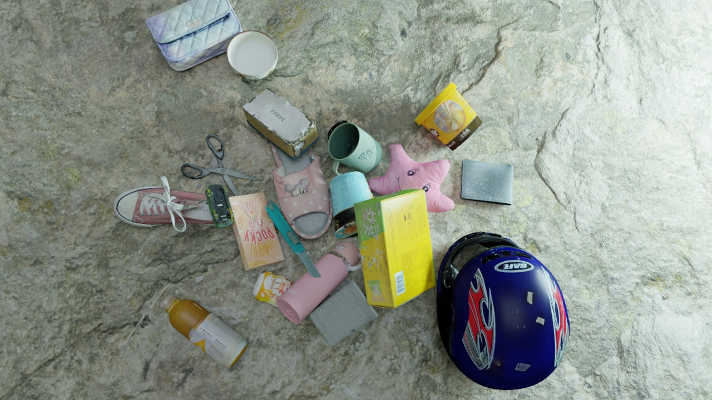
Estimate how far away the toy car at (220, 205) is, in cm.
104.5
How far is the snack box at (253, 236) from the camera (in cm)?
107.7
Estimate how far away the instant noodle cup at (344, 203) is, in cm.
109.1
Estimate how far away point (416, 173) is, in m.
1.085
